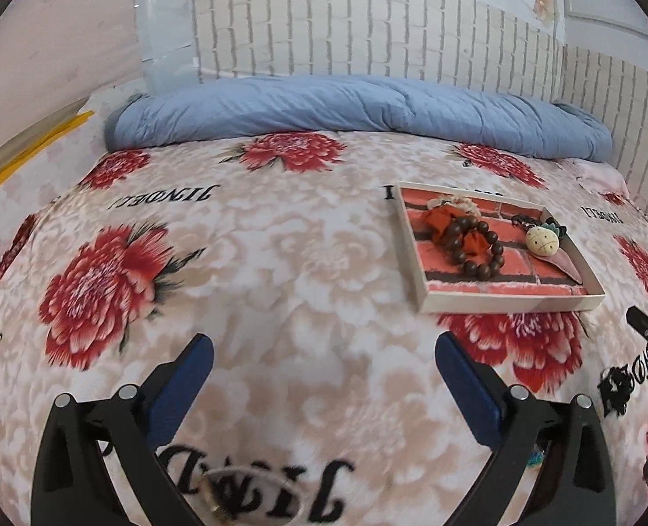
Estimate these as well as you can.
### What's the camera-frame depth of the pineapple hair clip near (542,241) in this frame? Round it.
Roughly 12 in

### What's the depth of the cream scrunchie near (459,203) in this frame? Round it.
Roughly 15 in

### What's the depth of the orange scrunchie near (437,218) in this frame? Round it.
Roughly 13 in

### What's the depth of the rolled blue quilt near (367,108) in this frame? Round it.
Roughly 26 in

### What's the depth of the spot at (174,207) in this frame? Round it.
Roughly 17 in

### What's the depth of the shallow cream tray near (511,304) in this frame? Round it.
Roughly 10 in

